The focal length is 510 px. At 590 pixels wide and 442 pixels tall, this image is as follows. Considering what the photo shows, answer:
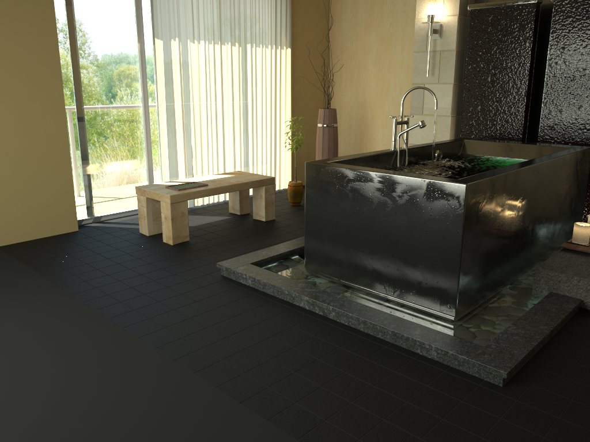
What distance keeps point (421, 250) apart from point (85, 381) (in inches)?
68.1

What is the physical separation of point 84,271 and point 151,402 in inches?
66.1

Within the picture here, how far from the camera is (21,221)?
405 cm

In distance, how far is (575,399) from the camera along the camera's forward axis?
2032mm

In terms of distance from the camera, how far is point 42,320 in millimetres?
2715

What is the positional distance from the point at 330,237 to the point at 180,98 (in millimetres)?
2497

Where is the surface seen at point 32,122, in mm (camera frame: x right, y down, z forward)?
(-2047, -706, 3985)

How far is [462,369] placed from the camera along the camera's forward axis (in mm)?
2232

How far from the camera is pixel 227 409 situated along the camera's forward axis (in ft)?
6.47

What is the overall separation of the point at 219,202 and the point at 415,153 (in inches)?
91.8

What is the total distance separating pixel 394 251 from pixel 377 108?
3463 mm

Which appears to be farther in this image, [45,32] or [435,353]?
[45,32]

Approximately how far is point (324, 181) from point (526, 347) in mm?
1427

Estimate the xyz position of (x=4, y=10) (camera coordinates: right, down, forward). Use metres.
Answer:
(-2.12, -1.48, 3.72)

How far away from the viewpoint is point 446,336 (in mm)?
2375

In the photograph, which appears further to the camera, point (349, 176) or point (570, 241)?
point (570, 241)

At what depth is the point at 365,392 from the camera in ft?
6.84

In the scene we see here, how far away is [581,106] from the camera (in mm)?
4211

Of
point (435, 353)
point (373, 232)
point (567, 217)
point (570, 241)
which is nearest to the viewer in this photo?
point (435, 353)

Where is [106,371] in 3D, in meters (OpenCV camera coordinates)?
(-0.82, 0.69, 2.23)

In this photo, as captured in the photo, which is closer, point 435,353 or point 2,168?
point 435,353

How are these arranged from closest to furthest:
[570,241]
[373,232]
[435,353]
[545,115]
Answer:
[435,353]
[373,232]
[570,241]
[545,115]

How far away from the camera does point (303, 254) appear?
12.3 feet
